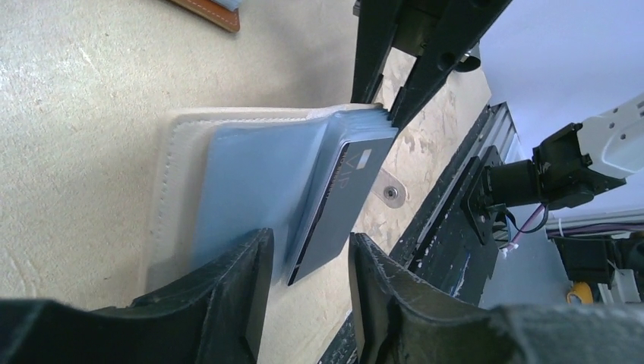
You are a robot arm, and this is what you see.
The brown wallet sits 20.0 cm from the camera.
The side offset from the fingertips to the brown wallet works out to 5.3 cm left.
